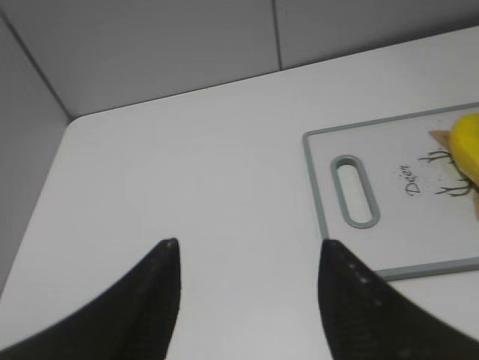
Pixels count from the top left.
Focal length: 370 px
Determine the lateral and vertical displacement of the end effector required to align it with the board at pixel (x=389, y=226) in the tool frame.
6.3in to the right, 5.1in down
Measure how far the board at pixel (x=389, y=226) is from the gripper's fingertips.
13.0in
